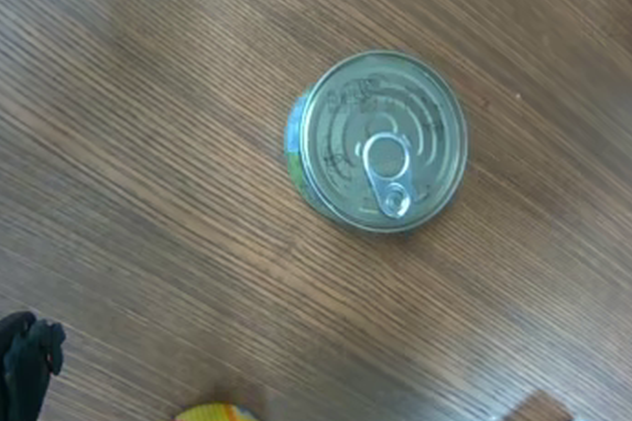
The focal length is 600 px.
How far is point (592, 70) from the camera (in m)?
0.33
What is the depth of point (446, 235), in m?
0.29
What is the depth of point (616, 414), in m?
0.32
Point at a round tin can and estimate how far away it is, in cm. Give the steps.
Position in the image: (376, 132)
Edge pixels: (286, 141), (466, 141)
Apparent span = 466 - 286 = 180 px
Actual span ≈ 7.8 cm
Distance from the camera = focal length * actual span / apparent span = 600 * 7.8 / 180 = 26.0 cm
